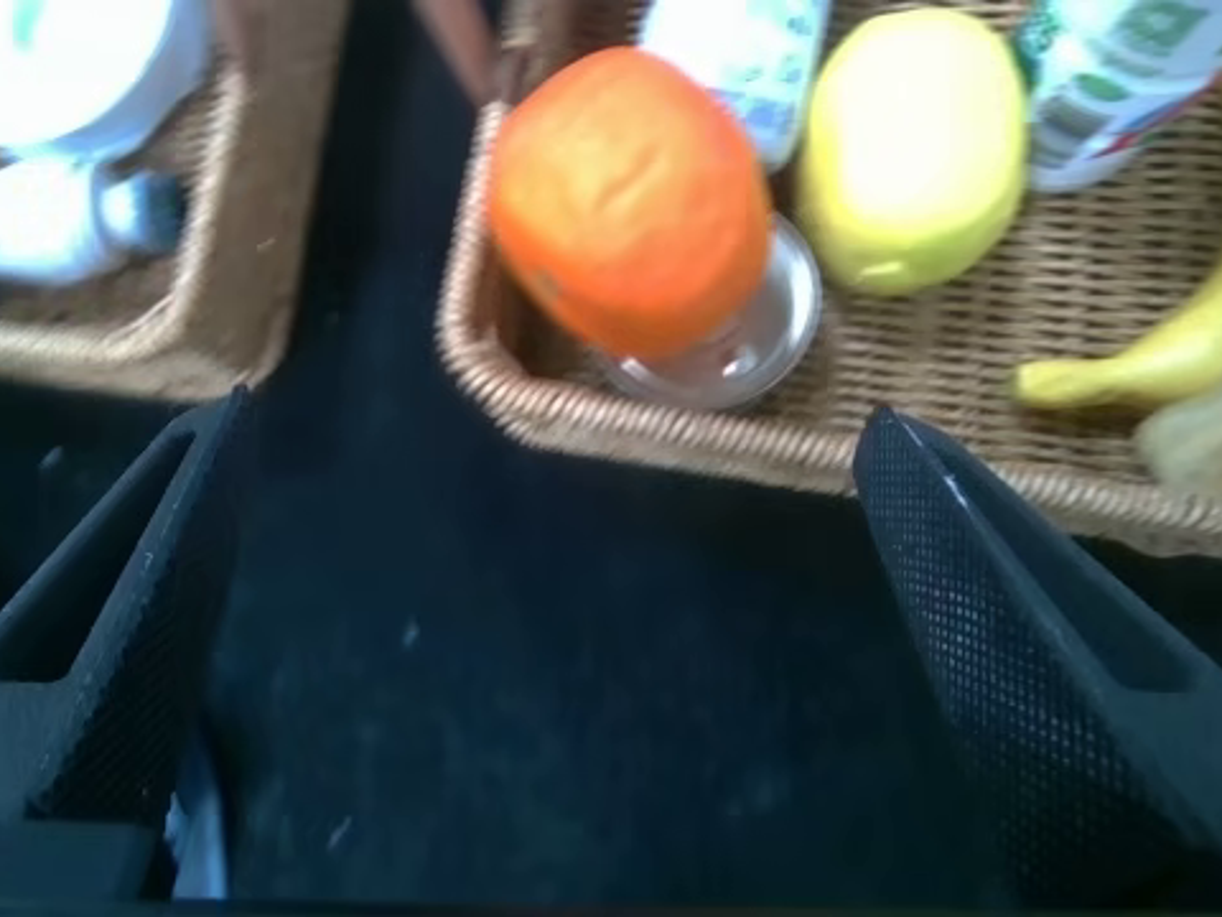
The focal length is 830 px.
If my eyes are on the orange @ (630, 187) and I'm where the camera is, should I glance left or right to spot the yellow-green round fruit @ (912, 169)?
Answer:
right
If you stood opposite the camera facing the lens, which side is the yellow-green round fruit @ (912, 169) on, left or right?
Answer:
left
